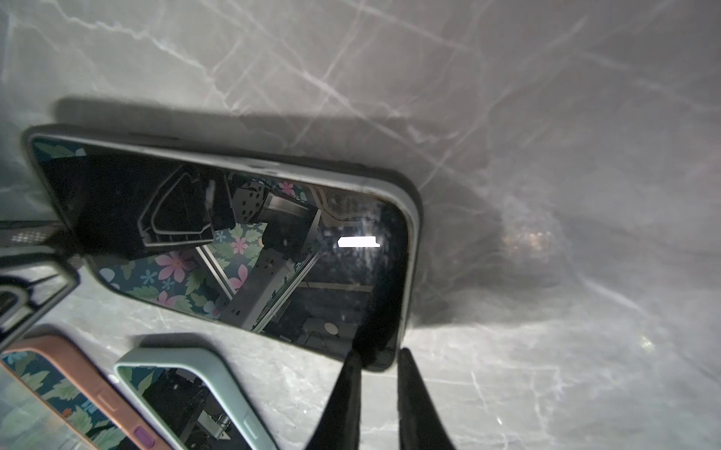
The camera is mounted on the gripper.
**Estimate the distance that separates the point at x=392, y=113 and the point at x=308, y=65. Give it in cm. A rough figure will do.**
3 centimetres

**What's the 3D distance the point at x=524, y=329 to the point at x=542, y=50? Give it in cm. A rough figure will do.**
9 centimetres

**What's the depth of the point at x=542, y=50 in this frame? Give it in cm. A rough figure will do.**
6 centimetres

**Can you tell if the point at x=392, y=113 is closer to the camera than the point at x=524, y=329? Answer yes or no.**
yes

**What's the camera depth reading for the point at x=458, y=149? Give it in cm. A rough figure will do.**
7 centimetres

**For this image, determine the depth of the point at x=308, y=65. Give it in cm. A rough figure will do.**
7 centimetres

